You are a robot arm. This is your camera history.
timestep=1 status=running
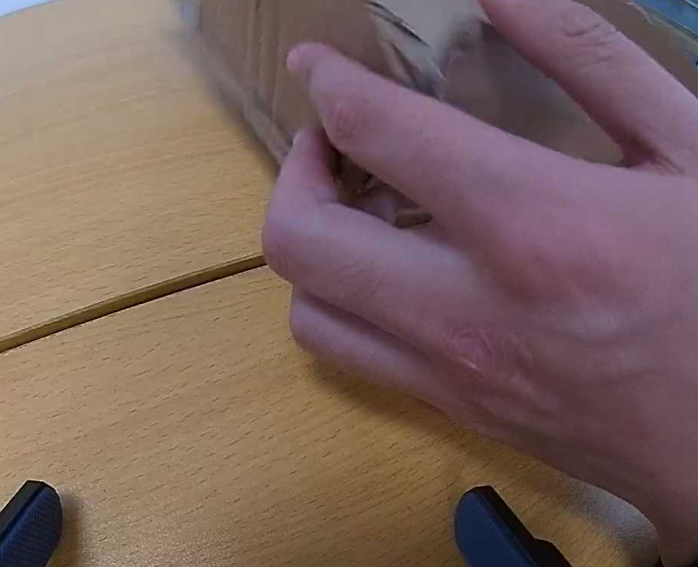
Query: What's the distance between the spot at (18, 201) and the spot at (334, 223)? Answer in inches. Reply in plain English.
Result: The distance is about 6.4 inches.
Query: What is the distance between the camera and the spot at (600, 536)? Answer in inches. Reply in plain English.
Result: The camera is 4.3 inches from the spot at (600, 536).
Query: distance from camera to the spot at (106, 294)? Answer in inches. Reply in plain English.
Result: Approximately 5.5 inches.
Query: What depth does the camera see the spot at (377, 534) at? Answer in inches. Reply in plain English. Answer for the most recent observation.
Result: Around 4.0 inches.
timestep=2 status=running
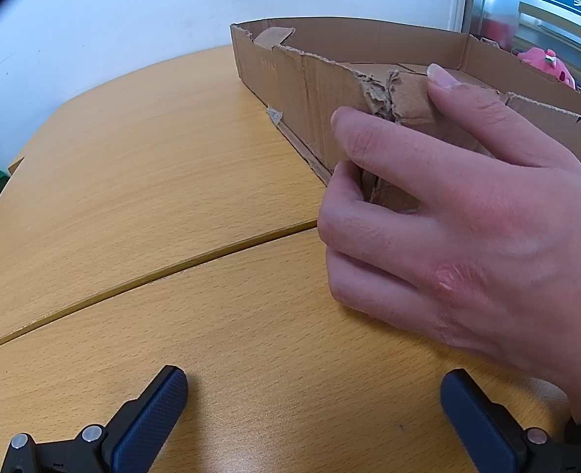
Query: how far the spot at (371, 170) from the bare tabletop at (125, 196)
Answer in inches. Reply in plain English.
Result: Close to 7.0 inches.
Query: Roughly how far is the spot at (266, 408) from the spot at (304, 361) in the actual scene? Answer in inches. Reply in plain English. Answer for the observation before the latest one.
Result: roughly 0.7 inches
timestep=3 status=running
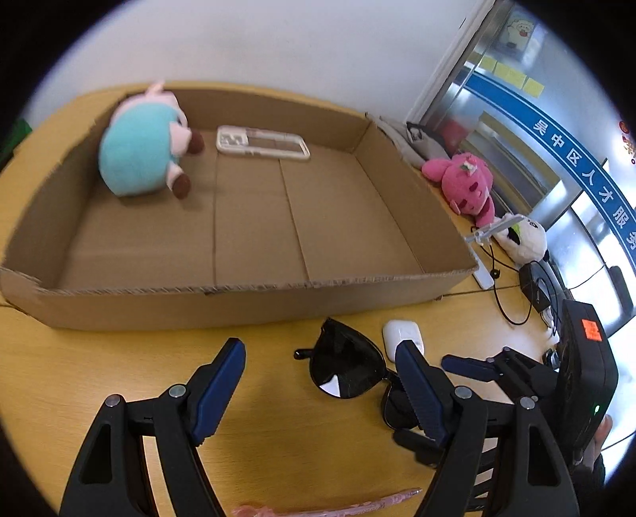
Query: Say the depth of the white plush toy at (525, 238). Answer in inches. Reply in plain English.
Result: Approximately 17.7 inches.
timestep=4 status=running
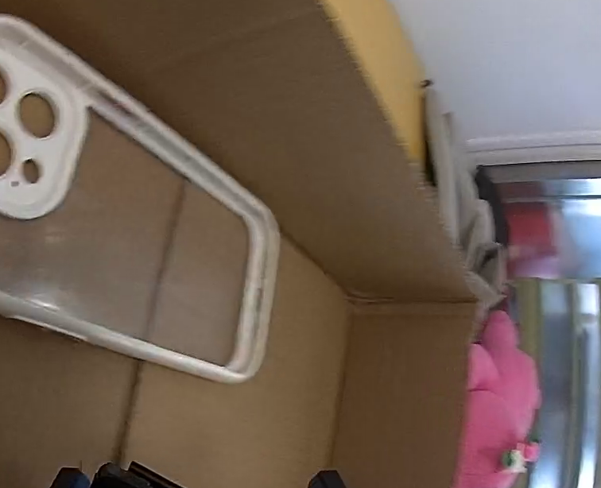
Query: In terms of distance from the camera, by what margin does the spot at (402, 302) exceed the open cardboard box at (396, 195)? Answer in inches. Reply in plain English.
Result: I'd say 4.1 inches.
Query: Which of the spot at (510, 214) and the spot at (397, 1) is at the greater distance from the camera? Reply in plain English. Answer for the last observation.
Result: The farther one is the spot at (510, 214).
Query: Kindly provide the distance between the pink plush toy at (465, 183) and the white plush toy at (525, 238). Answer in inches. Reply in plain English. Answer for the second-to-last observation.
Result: The distance is about 8.9 inches.
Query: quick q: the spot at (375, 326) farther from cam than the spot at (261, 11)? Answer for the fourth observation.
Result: Yes.
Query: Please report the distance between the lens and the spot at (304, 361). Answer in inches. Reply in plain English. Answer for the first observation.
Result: 5.3 inches.
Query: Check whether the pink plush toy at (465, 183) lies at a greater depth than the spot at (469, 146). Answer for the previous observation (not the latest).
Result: No.
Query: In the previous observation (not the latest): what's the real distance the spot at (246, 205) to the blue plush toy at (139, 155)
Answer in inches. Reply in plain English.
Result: 5.2 inches or so.
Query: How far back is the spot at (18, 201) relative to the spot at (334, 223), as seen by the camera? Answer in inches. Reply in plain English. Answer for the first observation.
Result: Depth difference is 2.9 inches.
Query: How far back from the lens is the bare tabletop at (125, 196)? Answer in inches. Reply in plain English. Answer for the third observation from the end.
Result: I'd say 7.7 inches.
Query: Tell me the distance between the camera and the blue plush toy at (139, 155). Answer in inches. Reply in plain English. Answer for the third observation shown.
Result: The blue plush toy at (139, 155) sits about 6.1 inches away.
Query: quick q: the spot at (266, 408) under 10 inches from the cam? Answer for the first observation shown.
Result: Yes.
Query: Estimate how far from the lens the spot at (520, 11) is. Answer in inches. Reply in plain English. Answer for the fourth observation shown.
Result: 22.2 inches or so.
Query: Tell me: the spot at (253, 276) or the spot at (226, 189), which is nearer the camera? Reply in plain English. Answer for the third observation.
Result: Looks like the spot at (253, 276).
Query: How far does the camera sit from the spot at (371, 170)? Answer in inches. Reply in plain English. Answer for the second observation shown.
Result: Looks like 3.8 inches.
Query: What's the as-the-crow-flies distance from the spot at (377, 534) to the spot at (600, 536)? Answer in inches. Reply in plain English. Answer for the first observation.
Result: Around 2.8 inches.
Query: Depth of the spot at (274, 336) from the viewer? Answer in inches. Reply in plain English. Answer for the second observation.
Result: 4.6 inches from the camera.
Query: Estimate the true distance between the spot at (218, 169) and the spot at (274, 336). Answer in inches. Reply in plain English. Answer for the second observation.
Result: About 5.3 inches apart.
